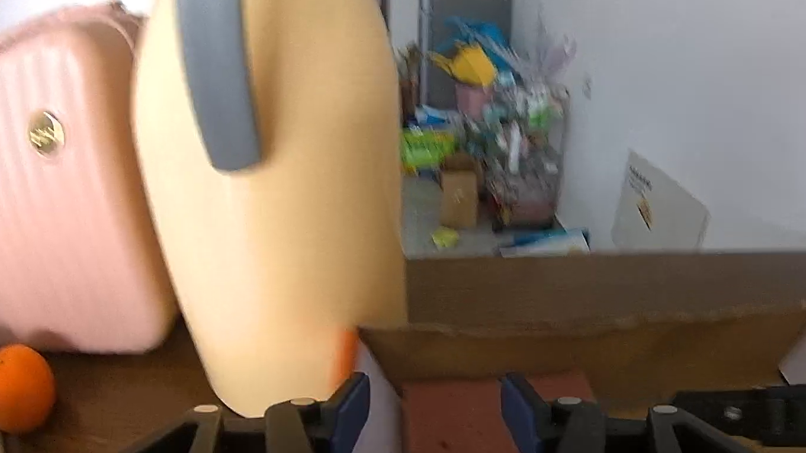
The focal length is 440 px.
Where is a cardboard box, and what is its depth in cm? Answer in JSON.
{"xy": [461, 172], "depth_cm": 193.3}
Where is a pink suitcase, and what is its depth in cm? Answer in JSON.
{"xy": [66, 268], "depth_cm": 21.0}
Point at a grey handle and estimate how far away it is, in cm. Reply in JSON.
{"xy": [224, 41], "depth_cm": 10.3}
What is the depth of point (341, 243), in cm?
19.1
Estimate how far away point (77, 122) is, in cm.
16.7
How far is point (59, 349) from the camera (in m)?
0.247
